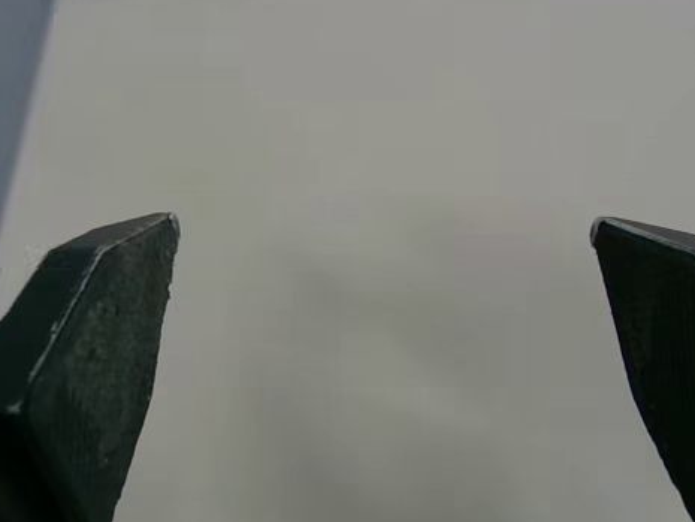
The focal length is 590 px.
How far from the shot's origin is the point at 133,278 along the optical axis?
80 mm

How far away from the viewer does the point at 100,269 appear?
7.0 cm

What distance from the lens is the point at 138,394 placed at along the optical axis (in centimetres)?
8.0

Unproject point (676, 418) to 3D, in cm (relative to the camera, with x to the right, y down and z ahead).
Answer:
(4.3, 2.0, 7.5)

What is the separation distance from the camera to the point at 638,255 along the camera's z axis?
8.6 cm

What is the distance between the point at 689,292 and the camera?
0.237 feet

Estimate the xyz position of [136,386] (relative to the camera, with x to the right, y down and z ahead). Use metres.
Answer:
(-0.029, 0.017, 0.080)

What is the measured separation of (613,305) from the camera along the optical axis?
94mm

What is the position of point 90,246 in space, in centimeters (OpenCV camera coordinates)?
(-3.2, -0.2, 7.3)

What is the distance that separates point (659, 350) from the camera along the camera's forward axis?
0.259 feet

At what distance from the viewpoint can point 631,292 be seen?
87mm

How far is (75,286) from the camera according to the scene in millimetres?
66
